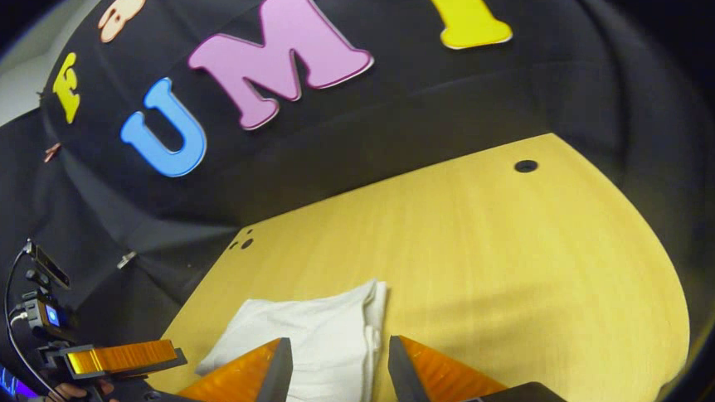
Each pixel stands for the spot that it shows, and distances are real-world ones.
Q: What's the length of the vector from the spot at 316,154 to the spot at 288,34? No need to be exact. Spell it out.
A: Thirty-seven centimetres
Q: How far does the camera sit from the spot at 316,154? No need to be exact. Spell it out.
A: Seventy centimetres
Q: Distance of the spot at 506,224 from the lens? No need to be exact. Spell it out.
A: Thirty-eight centimetres
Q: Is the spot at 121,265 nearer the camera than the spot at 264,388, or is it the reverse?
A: The spot at 264,388
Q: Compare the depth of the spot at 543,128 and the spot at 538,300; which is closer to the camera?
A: The spot at 538,300
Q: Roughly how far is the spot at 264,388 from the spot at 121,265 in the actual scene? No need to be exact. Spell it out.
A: One hundred twenty-five centimetres
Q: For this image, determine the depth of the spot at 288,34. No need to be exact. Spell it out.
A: Forty-seven centimetres
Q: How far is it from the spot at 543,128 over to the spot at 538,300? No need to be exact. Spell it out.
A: Fifty-three centimetres
